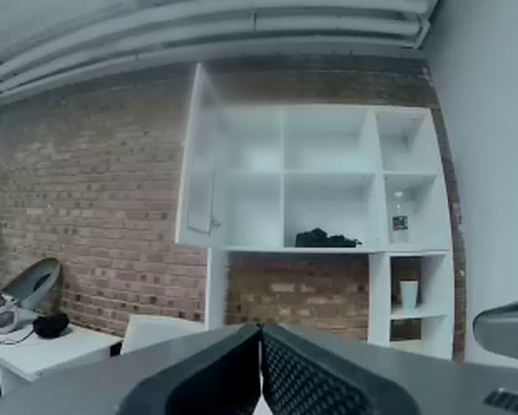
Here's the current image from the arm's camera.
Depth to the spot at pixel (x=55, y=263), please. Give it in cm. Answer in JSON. {"answer_cm": 133.4}
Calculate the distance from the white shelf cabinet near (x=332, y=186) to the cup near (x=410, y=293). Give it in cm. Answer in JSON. {"answer_cm": 60.0}
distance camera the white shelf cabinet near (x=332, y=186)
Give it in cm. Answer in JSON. {"answer_cm": 118.2}
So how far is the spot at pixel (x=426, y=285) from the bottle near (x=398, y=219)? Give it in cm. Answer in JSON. {"answer_cm": 36.0}
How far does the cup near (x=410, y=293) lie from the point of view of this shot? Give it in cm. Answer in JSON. {"answer_cm": 95.6}
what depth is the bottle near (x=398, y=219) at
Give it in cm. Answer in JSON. {"answer_cm": 100.0}
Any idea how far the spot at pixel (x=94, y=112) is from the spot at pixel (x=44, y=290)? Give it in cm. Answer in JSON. {"answer_cm": 125.0}
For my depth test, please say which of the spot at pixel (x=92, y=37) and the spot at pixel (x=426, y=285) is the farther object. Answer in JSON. {"answer": "spot at pixel (x=92, y=37)"}
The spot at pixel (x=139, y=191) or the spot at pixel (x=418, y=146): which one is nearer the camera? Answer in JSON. {"answer": "spot at pixel (x=418, y=146)"}
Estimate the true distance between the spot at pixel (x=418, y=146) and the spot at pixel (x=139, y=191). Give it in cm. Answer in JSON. {"answer_cm": 154.1}
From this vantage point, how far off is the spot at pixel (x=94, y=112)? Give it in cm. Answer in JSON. {"answer_cm": 159.4}
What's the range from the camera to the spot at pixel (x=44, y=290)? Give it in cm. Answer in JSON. {"answer_cm": 116.2}
